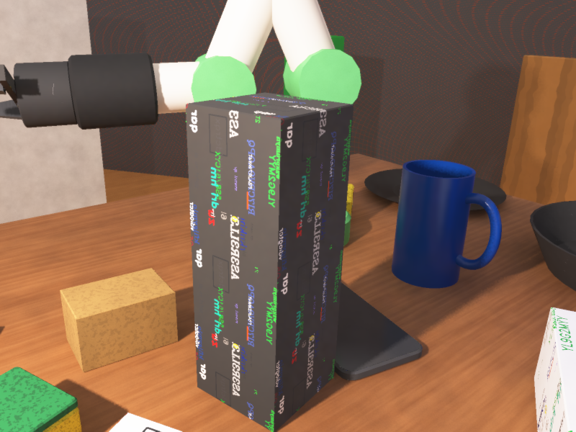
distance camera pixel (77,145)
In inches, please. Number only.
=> 65
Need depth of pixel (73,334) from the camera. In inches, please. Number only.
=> 15
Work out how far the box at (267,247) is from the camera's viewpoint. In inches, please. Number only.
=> 11
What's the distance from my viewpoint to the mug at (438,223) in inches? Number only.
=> 19
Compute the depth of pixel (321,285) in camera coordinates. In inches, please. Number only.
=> 13
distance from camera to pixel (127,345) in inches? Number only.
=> 15
